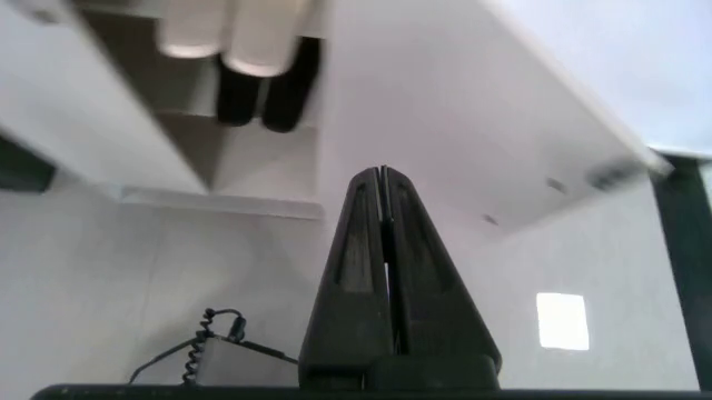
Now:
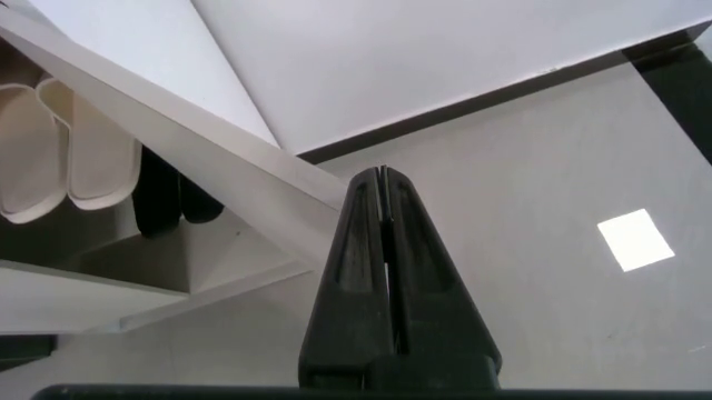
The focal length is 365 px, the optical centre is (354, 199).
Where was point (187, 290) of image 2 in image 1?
[210, 187]
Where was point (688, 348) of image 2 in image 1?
out of view
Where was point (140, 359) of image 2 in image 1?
[129, 231]
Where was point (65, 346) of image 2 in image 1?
[59, 189]
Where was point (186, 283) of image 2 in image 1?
[211, 180]
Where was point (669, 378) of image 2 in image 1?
out of view
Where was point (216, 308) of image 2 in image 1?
[219, 215]
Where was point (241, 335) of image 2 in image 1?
[234, 248]
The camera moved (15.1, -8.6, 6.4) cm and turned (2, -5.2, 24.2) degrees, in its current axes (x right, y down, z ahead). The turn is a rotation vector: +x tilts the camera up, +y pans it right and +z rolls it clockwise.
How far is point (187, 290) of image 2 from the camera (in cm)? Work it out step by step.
Match in image 1: (210, 187)
Lens distortion: small
Without the rotation = (210, 187) rotated by (-2, 5.2, -24.2) degrees = (256, 251)
Shift in x = 256 - 187 = 69 px
Pixels from centre = 256 - 354 = -98 px
Depth = (focal length * move right - pixels from centre * move ahead) / shift = (365 * 15.1 - (-98) * 6.4) / 69 = (5511.5 - (-627.2)) / 69 = 6138.7 / 69 = 89.0 cm
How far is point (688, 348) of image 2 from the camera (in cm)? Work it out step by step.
Match in image 1: out of view, so can't triangulate
Estimated depth ≈ 84.3 cm
